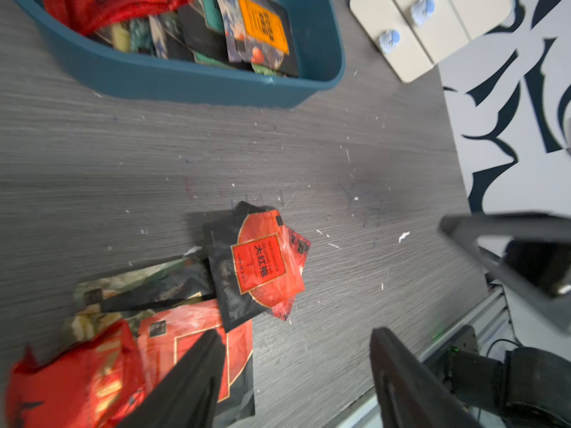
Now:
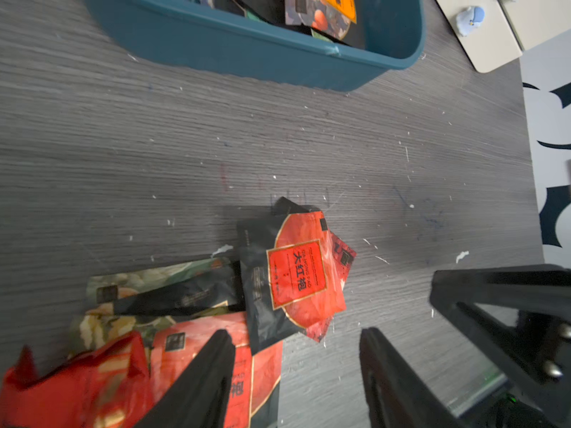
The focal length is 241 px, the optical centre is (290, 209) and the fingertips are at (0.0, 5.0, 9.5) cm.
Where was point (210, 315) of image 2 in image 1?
[186, 304]
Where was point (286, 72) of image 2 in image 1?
[233, 98]
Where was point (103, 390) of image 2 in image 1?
[102, 365]
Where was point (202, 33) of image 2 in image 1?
[158, 75]
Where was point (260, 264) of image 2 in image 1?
[226, 258]
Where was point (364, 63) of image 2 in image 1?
[296, 87]
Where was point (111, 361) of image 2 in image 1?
[105, 343]
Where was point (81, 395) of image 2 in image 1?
[83, 371]
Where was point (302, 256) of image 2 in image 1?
[262, 248]
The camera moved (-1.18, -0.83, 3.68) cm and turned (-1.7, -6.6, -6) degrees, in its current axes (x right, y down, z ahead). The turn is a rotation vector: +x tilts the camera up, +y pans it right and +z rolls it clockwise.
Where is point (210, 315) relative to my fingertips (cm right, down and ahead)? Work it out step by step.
Same point in image 1: (186, 304)
Lens distortion: small
With the camera's turn undone = (186, 304) rotated by (1.7, 6.6, 6) degrees = (210, 283)
Shift in y = 283 − 315 = -32 px
Pixels from centre = 283 − 209 = 74 px
Depth = (focal length × move down − pixels from centre × move ahead) / shift = (241 × (-0.83) − 74 × 3.68) / (-32) = (-200.03 − 272.32) / (-32) = -472.35 / (-32) = 14.8 cm
Right of the camera ≈ -4.9 cm
Down from the camera ≈ 6.1 cm
Offset = (right, down, depth) − fingertips = (-4.9, 6.1, 14.8) − (0.0, 5.0, 9.5) = (-4.9, 1.1, 5.3) cm
Between the fingers? no
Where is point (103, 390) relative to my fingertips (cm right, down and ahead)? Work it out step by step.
Same point in image 1: (102, 365)
Lens distortion: small
With the camera's turn undone = (102, 365) rotated by (1.7, 6.6, 6) degrees = (133, 326)
Shift in y = 326 − 390 = -64 px
Pixels from centre = 326 − 209 = 117 px
Depth = (focal length × move down − pixels from centre × move ahead) / shift = (241 × (-0.83) − 117 × 3.68) / (-64) = (-200.03 − 430.56) / (-64) = -630.59 / (-64) = 9.9 cm
Right of the camera ≈ -7.7 cm
Down from the camera ≈ 7.0 cm
Offset = (right, down, depth) − fingertips = (-7.7, 7.0, 9.9) − (0.0, 5.0, 9.5) = (-7.7, 2.0, 0.4) cm
Between the fingers? no
